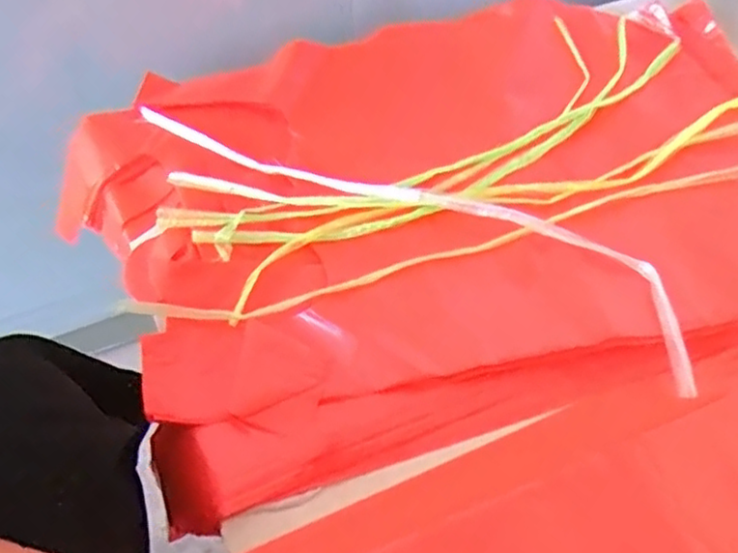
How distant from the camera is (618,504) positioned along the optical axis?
422 millimetres

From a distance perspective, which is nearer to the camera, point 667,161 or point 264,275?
point 264,275

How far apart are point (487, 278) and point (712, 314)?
0.172m

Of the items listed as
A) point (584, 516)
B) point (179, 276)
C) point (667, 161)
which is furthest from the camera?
point (667, 161)

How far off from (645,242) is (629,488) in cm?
19.1

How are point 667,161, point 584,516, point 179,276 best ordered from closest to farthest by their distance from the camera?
point 584,516, point 179,276, point 667,161

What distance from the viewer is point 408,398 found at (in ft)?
1.476

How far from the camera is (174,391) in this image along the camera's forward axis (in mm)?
433

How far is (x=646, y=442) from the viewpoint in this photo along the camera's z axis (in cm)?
44.7

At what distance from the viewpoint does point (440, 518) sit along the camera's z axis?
42.1 cm

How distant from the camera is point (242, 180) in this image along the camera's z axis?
1.757 ft

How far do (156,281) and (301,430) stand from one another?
0.153 metres

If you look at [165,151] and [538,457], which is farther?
[165,151]

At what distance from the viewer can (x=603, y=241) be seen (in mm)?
517

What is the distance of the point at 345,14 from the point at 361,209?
24.7cm

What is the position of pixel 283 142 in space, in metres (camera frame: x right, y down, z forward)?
(-0.071, -0.112, 0.564)

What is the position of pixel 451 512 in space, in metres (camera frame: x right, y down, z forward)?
(0.052, 0.148, 0.423)

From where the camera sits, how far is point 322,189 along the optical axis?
53.0 centimetres

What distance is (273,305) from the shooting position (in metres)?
0.472

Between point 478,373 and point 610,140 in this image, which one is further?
point 610,140

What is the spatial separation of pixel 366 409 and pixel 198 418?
0.108m

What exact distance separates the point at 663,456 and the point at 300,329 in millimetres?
253

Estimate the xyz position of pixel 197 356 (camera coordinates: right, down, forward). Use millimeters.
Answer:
(-113, 53, 446)
